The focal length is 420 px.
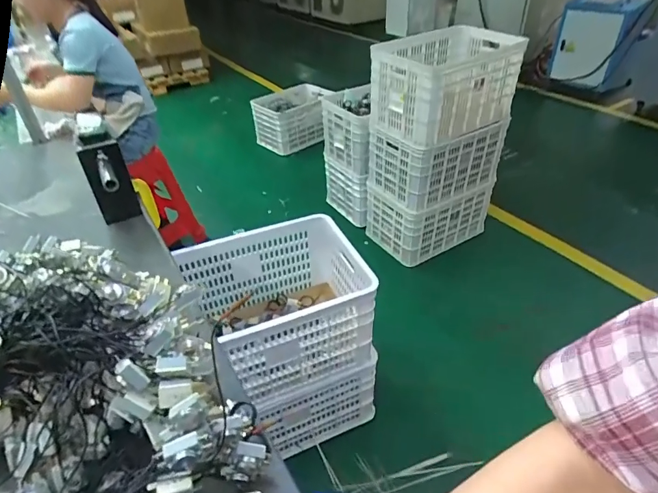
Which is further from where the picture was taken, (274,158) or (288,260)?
(274,158)

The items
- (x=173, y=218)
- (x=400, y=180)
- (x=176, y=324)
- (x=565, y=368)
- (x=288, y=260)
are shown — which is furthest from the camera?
(x=173, y=218)

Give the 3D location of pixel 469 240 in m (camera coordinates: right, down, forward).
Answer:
(0.691, -0.027, 2.067)

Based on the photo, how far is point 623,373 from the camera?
239 millimetres

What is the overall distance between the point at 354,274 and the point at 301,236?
211 millimetres

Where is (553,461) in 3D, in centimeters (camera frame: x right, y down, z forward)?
(14.8, 14.1, 27.7)

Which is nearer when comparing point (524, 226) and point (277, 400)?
point (277, 400)

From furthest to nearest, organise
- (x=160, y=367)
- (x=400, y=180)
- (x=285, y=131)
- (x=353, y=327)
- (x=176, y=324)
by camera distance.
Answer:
(x=285, y=131), (x=400, y=180), (x=353, y=327), (x=176, y=324), (x=160, y=367)

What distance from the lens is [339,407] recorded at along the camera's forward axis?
1.23 meters

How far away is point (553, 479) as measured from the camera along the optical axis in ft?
0.90

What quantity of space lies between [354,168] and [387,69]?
1.541ft

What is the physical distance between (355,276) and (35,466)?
76.4 centimetres

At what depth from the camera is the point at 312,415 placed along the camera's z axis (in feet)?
3.93

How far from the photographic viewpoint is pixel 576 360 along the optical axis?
27.1cm

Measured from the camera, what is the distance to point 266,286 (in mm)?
1294

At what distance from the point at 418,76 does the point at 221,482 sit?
1344 mm

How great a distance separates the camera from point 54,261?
2.132 feet

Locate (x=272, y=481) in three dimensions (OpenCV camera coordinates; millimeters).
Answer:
(-73, 306, 548)

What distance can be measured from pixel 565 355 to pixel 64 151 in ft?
5.12

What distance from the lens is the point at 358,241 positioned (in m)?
2.09

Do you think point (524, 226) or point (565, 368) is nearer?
point (565, 368)

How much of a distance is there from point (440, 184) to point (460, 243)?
1.424 feet

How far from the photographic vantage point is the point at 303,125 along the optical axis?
2.58m
